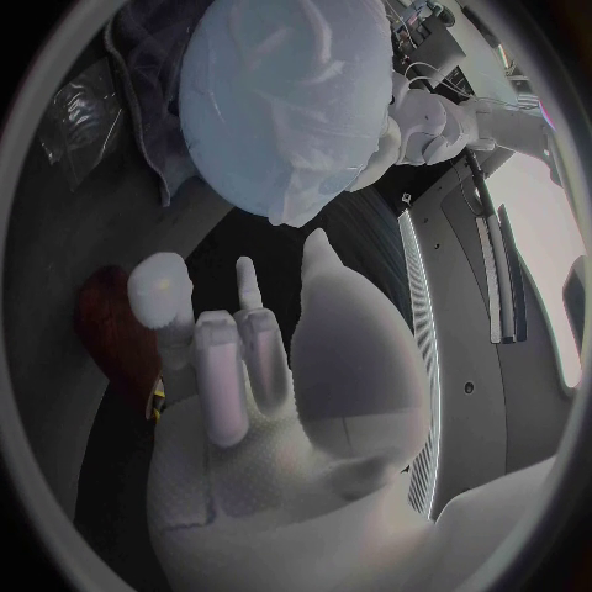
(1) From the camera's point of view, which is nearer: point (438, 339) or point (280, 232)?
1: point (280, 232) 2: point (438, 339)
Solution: 1: point (280, 232)
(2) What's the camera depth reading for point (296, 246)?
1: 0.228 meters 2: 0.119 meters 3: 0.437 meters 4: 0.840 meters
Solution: 4: 0.840 meters
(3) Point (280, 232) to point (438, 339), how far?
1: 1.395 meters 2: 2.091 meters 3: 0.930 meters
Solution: 1: 1.395 meters
